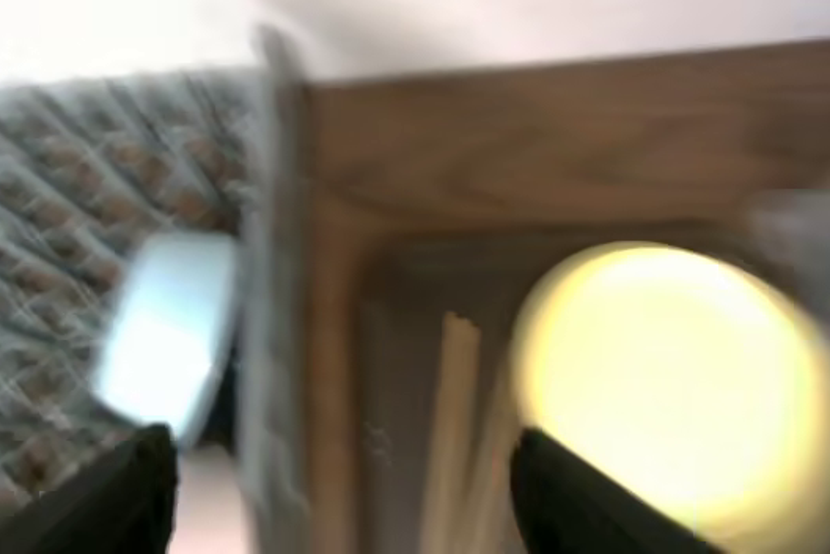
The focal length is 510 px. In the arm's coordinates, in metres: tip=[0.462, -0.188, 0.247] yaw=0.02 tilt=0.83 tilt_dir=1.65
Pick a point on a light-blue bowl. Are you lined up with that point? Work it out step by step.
Light-blue bowl: at (170, 342)
Where the gripper would land if it went straight down: (366, 466)
Gap right in the picture ≈ -0.089 m
Gap up in the picture ≈ 0.053 m
Picture right, in the arm's axes = (cos(yaw), sin(yaw)) = (cos(0.02), sin(0.02)) = (1.000, 0.020)
Picture up, in the arm's axes = (-sin(yaw), cos(yaw)) = (-0.020, 1.000)
Move = gap right × picture right + gap up × picture up = -0.089 × (1.000, 0.020) + 0.053 × (-0.020, 1.000) = (-0.090, 0.051) m
Goal = tip + move = (0.462, -0.188) + (-0.090, 0.051) = (0.372, -0.137) m
Length of the move = √((-0.090)² + 0.051²) = 0.103 m
Lined up (within 0.02 m)? 0.103 ≥ 0.02, so no
